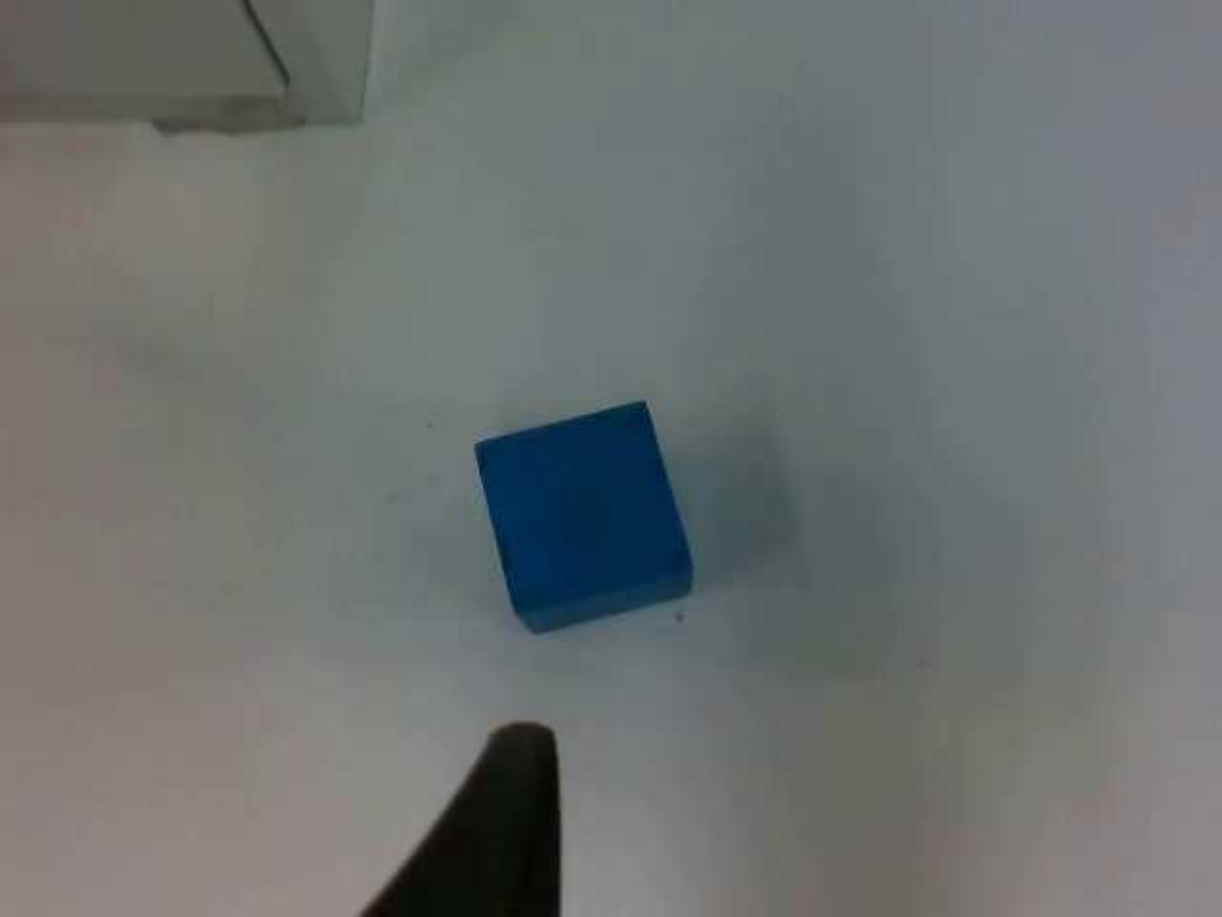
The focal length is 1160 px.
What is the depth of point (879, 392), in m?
0.362
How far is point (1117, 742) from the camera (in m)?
0.331
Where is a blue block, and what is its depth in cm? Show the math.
Pixel: (581, 512)
Endpoints: (494, 541), (674, 496)
Size in pixels = sqrt((674 - 494)^2 + (541 - 496)^2) = 186 px
Real size: about 4.9 cm
Distance = focal length * real size / size in pixels = 1160 * 4.9 / 186 = 30.6 cm
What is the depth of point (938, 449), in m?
0.356
